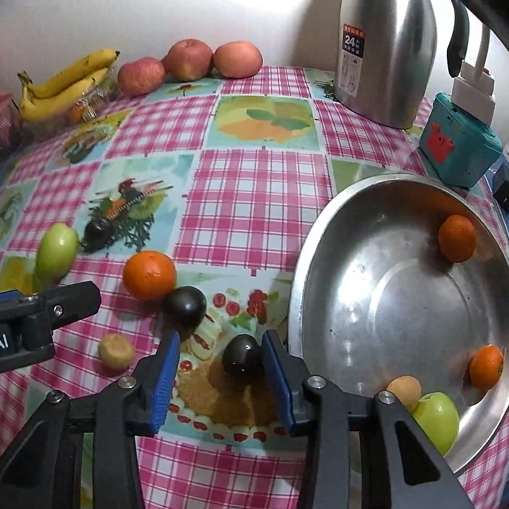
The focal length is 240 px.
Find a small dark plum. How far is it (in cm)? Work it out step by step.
Pixel: (185, 304)
Opposite edges: (168, 293), (199, 324)
Apparent span = sqrt((199 - 168)^2 + (324 - 293)^2) = 44 px
Real span: about 2.7 cm
Depth = focal length * real span / apparent span = 240 * 2.7 / 44 = 14.7 cm
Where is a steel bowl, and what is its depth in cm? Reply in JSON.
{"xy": [382, 308], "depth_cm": 14.2}
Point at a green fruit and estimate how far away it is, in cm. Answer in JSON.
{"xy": [59, 245], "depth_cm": 17.3}
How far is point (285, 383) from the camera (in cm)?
7.8
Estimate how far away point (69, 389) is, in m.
0.15
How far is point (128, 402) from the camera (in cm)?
6.9
